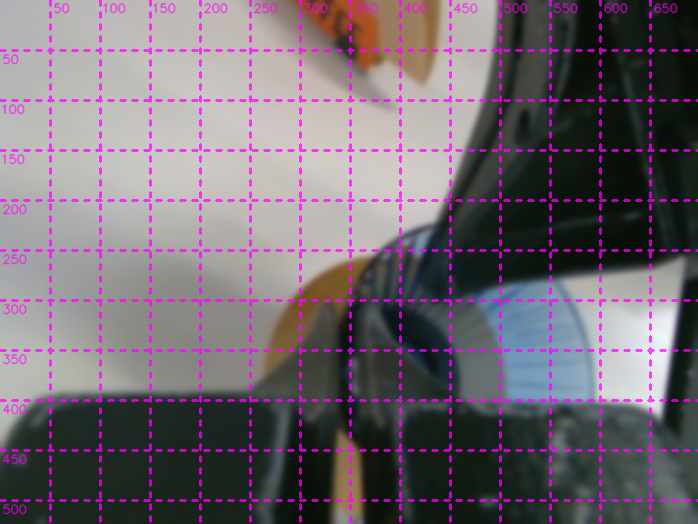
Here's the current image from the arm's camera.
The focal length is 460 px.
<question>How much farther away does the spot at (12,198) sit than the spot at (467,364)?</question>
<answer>8.7 centimeters.</answer>
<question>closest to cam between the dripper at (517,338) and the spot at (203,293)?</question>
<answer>The dripper at (517,338).</answer>
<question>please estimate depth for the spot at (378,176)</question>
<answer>35.0 centimeters.</answer>
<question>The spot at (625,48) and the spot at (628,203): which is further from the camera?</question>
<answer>The spot at (628,203).</answer>
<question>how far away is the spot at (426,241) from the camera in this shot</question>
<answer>16.2 centimeters.</answer>
